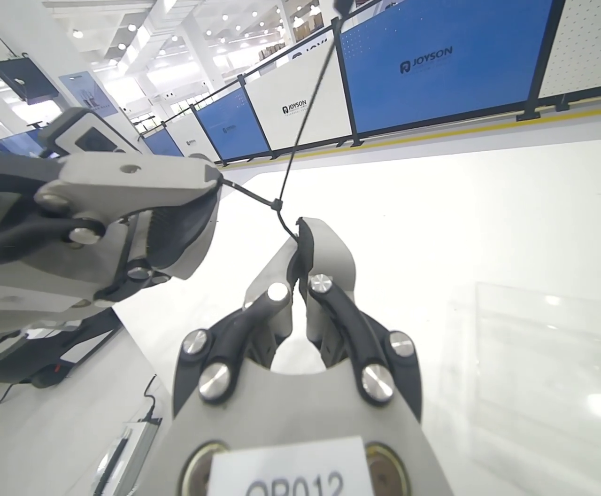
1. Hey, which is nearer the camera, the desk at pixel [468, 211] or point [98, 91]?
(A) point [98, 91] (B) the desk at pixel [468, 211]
(B)
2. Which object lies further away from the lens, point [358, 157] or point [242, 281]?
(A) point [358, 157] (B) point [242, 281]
(A)
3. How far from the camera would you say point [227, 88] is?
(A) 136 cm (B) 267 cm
(B)
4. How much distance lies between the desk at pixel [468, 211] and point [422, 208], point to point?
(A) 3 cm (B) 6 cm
(B)
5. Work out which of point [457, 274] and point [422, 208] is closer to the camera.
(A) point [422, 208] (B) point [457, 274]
(B)
